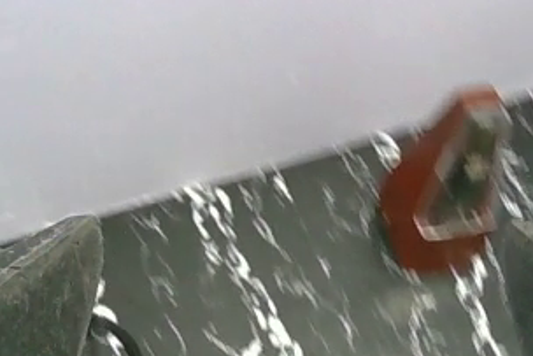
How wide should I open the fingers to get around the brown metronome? Roughly 107 millimetres.
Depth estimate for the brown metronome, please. It's 626 millimetres away.
